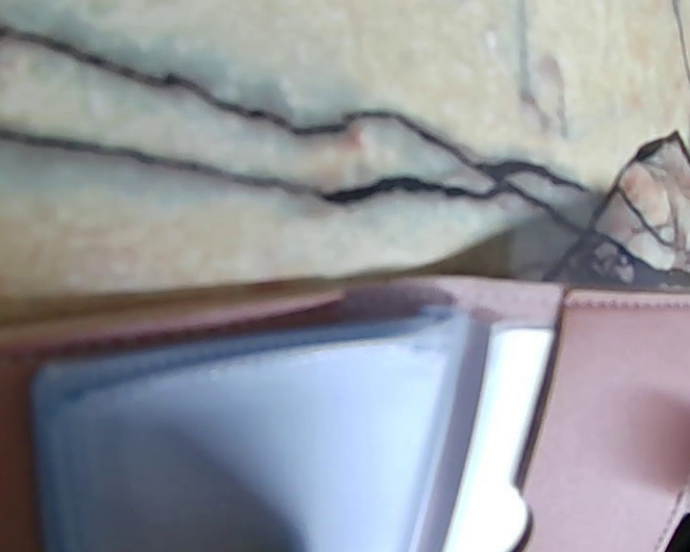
From where the picture was taken, the card holder at pixel (615,415) is about twelve centimetres away.
Along the camera's viewing axis, point (467,157) is ten centimetres out.
The camera depth at point (356,336) is nine centimetres.
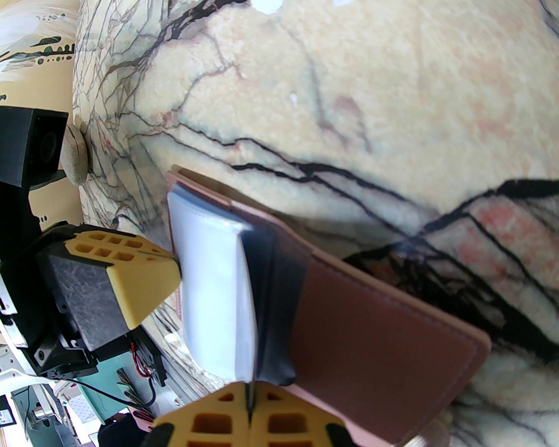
From where the picture was taken, the pink cover at pixel (371,340) is about seven centimetres away.
Along the camera's viewing axis, the sleeves at pixel (214,297) are thirteen centimetres out.
The camera depth at point (207,55) is eleven centimetres.
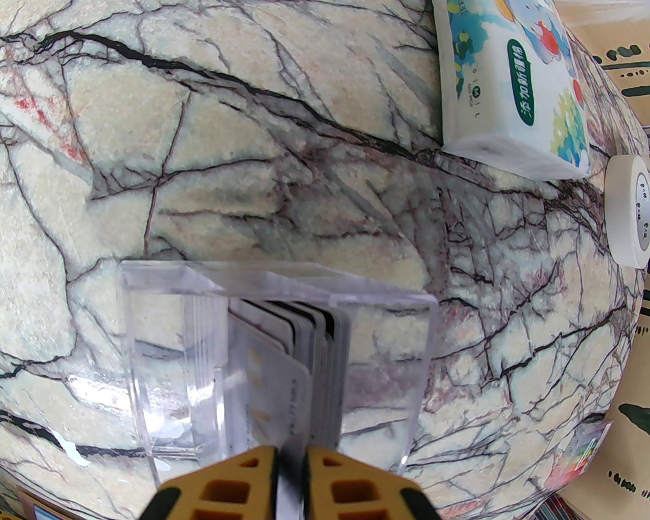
From where the picture was taken, point (271,129) is about fifteen centimetres away.
Along the camera's viewing axis, the colourful printed tissue pack at pixel (507,86) is eleven centimetres out.
The camera depth at point (401,79) is sixteen centimetres.
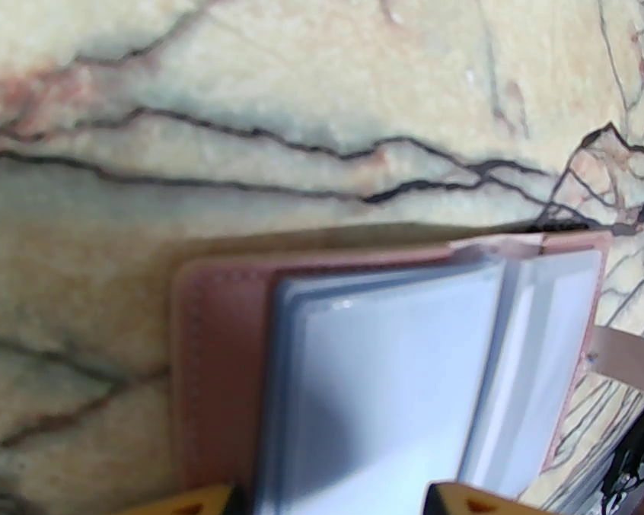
From where the picture was taken, the card holder at pixel (218,367) is about eight centimetres away.
Along the camera's viewing axis, point (58,185) is six centimetres out.
The camera depth at point (623,78) is sixteen centimetres.
